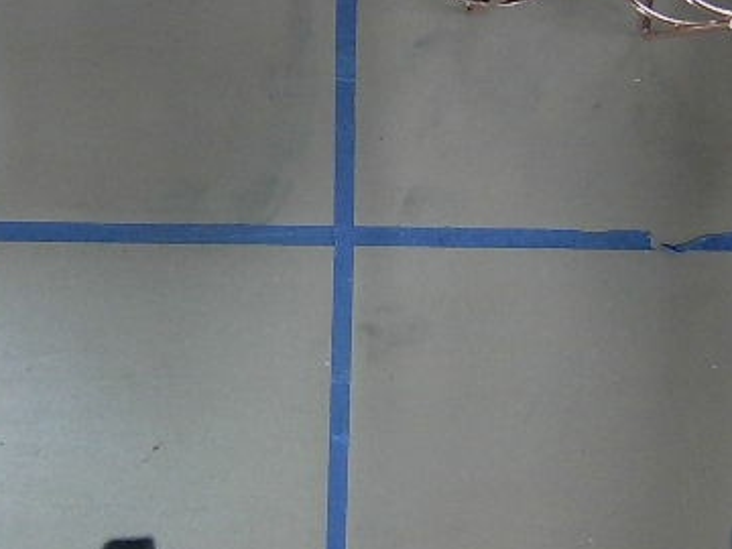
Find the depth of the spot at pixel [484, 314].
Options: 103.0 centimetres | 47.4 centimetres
47.4 centimetres

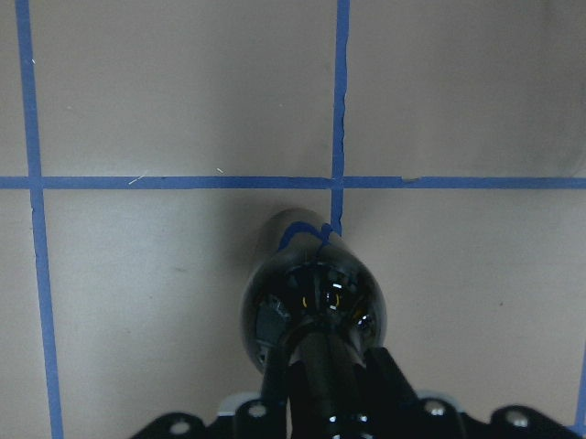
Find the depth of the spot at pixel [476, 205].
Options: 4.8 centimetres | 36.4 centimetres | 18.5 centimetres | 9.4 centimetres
36.4 centimetres

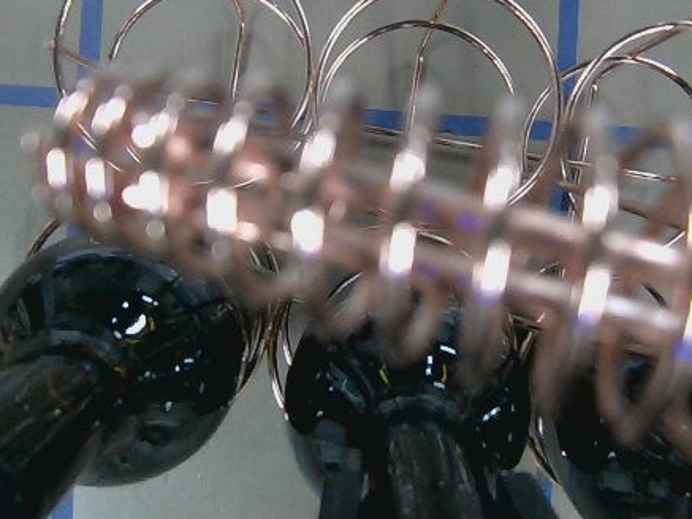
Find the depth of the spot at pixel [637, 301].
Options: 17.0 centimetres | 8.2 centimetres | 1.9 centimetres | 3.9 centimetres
17.0 centimetres

